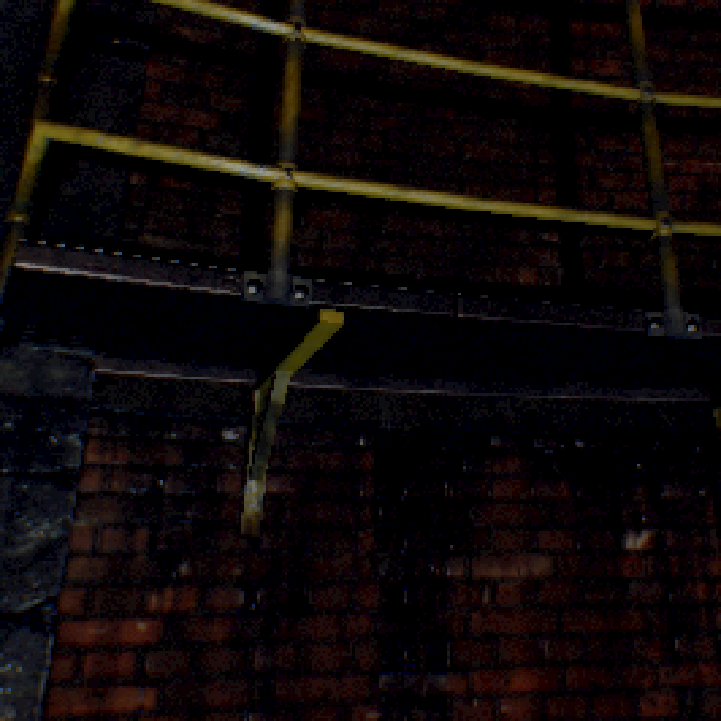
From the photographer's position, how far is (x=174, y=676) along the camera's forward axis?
3.14 metres

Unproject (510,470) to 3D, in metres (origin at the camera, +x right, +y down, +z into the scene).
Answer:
(0.61, 0.40, 3.55)

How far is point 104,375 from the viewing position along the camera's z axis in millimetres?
3114

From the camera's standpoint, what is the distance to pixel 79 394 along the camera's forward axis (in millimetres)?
2992

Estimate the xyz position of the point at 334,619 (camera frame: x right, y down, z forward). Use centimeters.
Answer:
(-7, 85, 331)

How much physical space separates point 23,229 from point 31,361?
1.79ft

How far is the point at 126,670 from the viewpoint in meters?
3.09

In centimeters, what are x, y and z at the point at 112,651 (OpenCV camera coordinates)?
(-76, 87, 309)

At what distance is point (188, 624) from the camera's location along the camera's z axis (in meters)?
3.18

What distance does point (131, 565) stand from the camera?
3149 millimetres

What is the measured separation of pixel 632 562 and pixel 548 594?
36 centimetres

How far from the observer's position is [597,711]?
3.41 m

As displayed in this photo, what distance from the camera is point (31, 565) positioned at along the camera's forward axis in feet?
9.38

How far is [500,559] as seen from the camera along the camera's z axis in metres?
3.47
